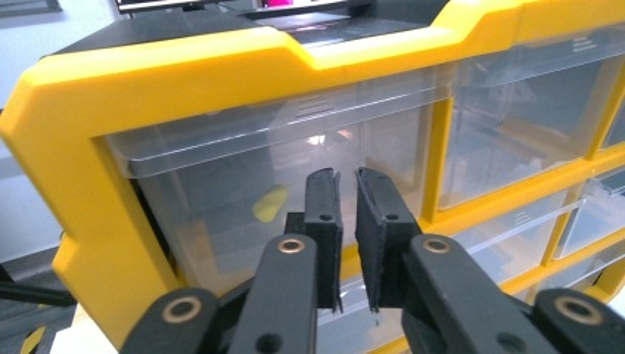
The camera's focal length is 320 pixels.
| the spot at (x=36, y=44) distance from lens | 1.004 m |
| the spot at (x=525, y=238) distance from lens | 0.214 m |
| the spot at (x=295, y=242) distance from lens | 0.074 m |
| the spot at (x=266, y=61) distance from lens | 0.086 m |
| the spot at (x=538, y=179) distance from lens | 0.187 m |
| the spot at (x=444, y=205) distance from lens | 0.168 m |
